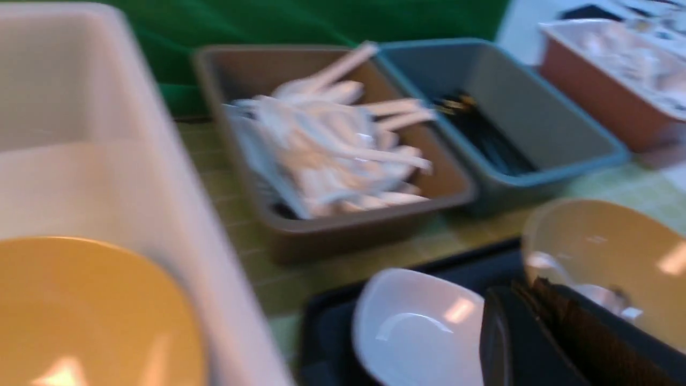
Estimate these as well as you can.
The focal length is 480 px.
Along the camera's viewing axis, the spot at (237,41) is 24 inches out.
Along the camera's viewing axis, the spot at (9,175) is 19 inches out.
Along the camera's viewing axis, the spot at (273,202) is 20 inches out.
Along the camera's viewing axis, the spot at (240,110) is 23 inches out.
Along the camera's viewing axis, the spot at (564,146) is 27 inches out.
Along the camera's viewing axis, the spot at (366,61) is 26 inches out.
